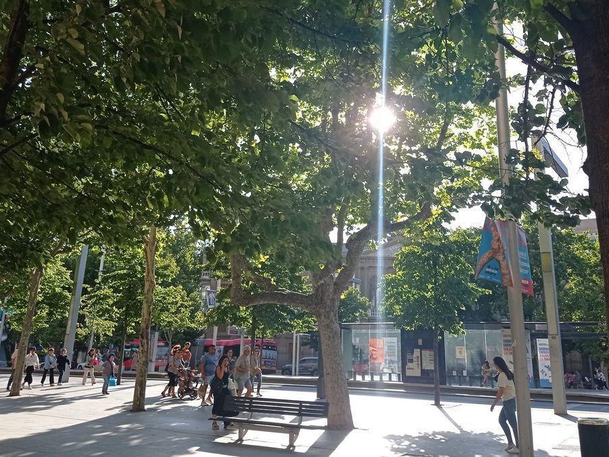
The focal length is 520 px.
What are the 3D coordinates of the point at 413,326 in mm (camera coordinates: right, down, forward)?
(4460, 3999, 21277)

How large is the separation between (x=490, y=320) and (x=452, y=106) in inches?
1343

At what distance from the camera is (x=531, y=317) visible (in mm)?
37934

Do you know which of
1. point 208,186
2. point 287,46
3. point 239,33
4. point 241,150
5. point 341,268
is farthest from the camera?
point 341,268

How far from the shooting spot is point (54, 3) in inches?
194

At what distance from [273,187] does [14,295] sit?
71.6 ft

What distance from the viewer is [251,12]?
4.04m

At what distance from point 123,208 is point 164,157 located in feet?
3.88

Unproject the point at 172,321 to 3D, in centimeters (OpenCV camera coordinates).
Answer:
(-617, 435, 2480)

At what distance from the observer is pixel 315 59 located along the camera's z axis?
8162 mm

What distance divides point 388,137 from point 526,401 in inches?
211

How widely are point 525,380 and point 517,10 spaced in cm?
620

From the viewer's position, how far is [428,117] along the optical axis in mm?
10715

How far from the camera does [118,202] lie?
20.7 feet

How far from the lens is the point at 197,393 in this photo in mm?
19915

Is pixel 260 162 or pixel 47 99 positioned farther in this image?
pixel 260 162

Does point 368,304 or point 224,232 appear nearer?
point 224,232

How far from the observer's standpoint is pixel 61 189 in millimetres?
7238

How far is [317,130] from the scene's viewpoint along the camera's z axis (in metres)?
7.35

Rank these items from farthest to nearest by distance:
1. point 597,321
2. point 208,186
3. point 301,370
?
point 301,370, point 597,321, point 208,186

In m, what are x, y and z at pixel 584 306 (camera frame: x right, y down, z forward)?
(19.72, 5.48, 36.44)

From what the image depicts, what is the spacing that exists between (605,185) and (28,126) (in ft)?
21.0

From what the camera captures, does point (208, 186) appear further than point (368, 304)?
No
